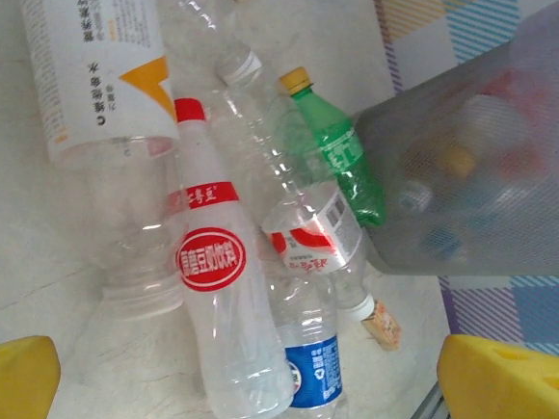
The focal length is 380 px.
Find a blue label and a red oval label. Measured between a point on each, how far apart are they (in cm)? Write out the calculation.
Blue label: at (313, 362), depth ≈ 25.2 cm
Red oval label: at (213, 253), depth ≈ 22.1 cm
Offset in the image plane ≈ 10.0 cm
Depth offset = 25.2 - 22.1 = 3.1 cm
Distance = √(offset in the image plane² + depth offset²) = √(10.0² + 3.1²) = 10.5 cm
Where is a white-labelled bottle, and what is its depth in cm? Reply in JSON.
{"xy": [245, 369], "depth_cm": 21.7}
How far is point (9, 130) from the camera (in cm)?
19.6
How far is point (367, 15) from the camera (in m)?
0.559
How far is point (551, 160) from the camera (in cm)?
26.7
